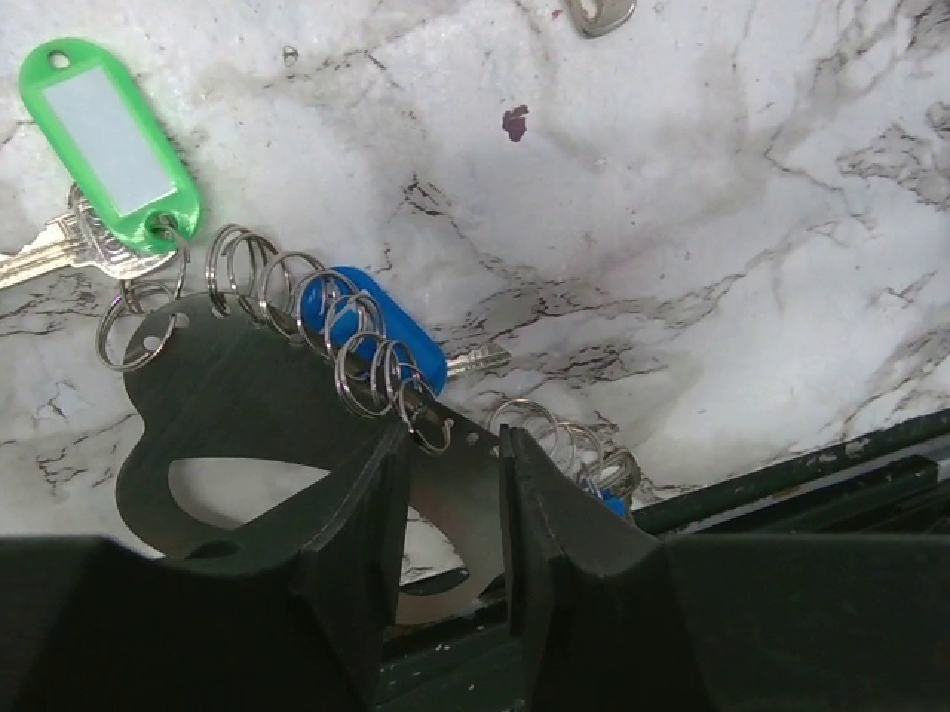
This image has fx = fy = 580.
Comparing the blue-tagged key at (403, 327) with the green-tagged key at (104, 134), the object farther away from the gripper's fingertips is the green-tagged key.
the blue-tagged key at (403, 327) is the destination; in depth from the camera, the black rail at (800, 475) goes closer
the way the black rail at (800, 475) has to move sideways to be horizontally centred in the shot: left.
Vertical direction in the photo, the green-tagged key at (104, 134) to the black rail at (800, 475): down.
